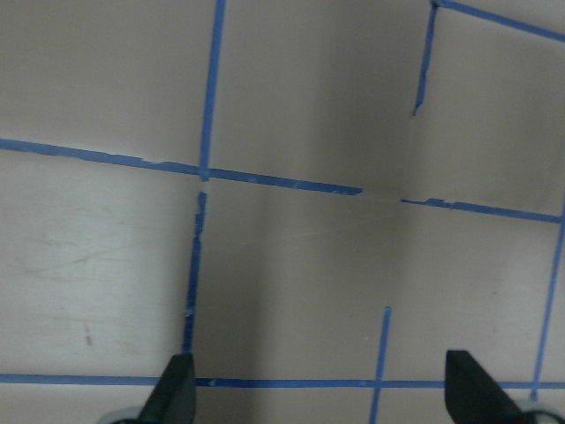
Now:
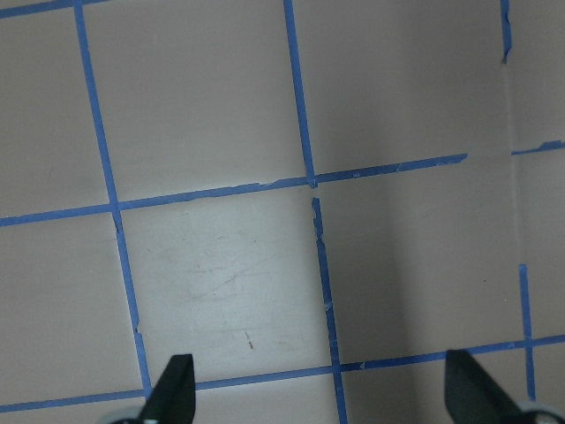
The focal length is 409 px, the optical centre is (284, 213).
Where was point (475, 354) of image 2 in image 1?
[326, 387]
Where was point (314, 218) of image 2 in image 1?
[197, 214]
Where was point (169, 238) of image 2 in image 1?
[15, 194]
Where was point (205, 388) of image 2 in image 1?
[20, 382]
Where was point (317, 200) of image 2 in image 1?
[204, 195]
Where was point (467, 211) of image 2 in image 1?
[350, 244]
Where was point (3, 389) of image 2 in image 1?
out of view
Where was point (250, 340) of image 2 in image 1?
[88, 334]
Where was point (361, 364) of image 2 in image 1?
[211, 380]
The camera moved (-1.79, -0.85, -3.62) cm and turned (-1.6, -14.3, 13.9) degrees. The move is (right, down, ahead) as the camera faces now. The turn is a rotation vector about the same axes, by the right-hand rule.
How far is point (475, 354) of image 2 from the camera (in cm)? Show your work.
In image 1: (326, 387)
Lens distortion: small
With the camera's turn undone = (326, 387) rotated by (1.6, 14.3, -13.9) degrees = (475, 357)
Parallax in y = 357 − 354 = 3 px, too small to triangulate
Depth by eye ≈ 51.3 cm
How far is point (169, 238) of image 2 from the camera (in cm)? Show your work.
In image 1: (15, 194)
Lens distortion: small
With the camera's turn undone = (15, 194) rotated by (1.6, 14.3, -13.9) degrees = (144, 232)
Parallax in x = 144 − 169 = -25 px
Pixels from centre = 144 − 284 = -140 px
Depth = (focal length × move right − pixels from centre × move ahead) ÷ parallax = (409 × (-1.79) − (-140) × (-3.62)) ÷ (-25) = (-732.11 − 506.8) ÷ (-25) = -1238.91 ÷ (-25) = 49.6 cm
